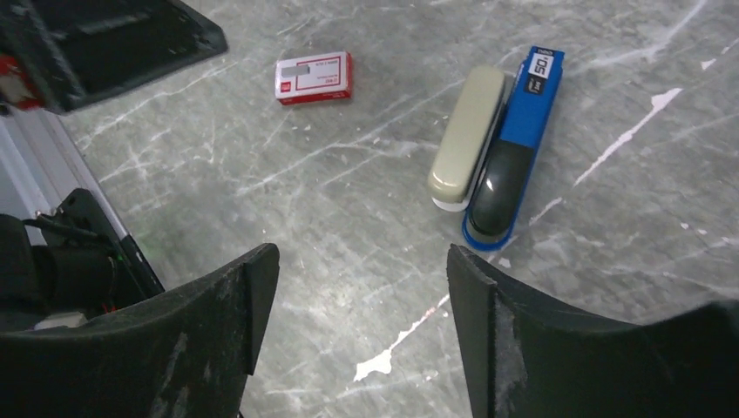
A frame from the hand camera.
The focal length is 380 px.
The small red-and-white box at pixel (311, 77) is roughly 0.040m across.
